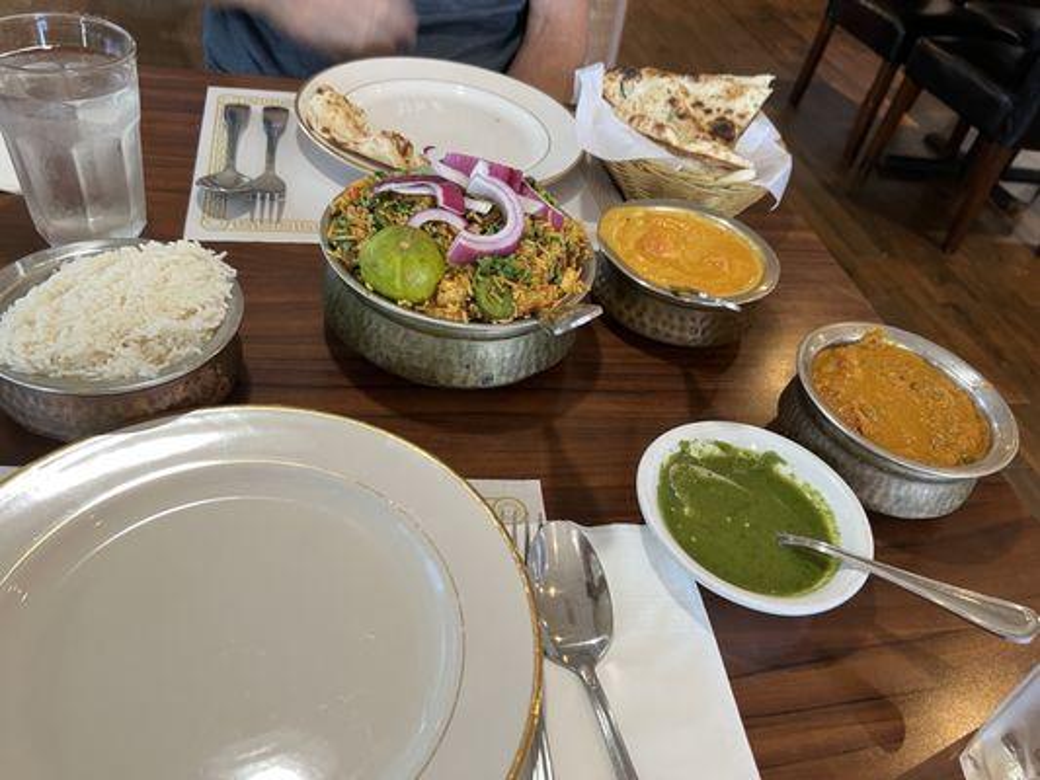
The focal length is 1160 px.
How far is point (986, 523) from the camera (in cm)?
68.3
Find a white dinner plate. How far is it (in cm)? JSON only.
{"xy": [453, 114], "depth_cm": 93.1}
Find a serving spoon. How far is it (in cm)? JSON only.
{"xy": [937, 593], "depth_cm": 58.7}
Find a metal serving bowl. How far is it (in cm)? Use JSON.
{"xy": [447, 338], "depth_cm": 65.4}
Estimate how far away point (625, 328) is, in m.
0.764
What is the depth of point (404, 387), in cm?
69.2
